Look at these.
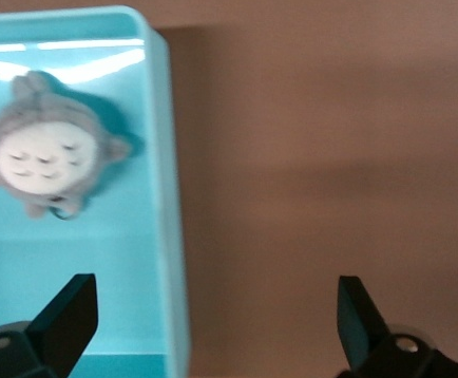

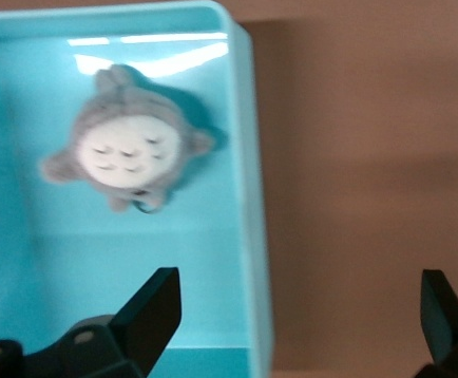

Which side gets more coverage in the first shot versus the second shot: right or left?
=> Right
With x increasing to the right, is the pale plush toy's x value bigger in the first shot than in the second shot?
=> No
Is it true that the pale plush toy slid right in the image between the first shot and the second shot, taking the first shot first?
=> Yes
